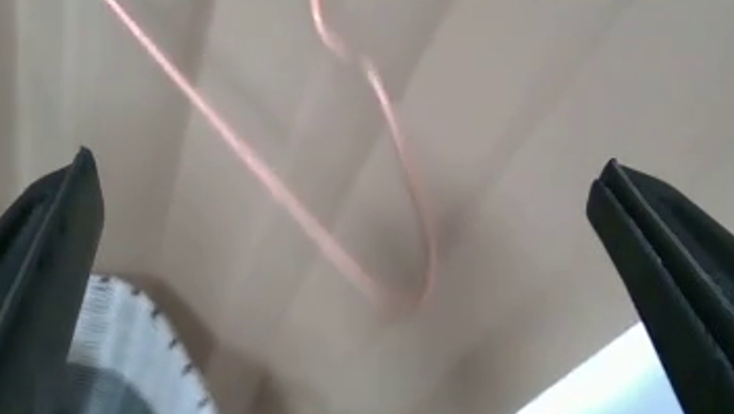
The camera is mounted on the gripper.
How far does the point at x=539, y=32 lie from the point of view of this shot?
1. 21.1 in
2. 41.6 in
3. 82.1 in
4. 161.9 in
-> 1
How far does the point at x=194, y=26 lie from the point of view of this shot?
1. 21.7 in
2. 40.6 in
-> 1
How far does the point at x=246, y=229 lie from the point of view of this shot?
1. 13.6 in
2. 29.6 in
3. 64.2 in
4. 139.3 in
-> 2
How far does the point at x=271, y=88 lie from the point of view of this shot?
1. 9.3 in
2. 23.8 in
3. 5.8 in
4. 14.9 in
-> 2
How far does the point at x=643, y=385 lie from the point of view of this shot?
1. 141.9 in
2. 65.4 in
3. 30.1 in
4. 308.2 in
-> 3
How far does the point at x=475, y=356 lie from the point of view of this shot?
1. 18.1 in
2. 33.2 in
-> 2
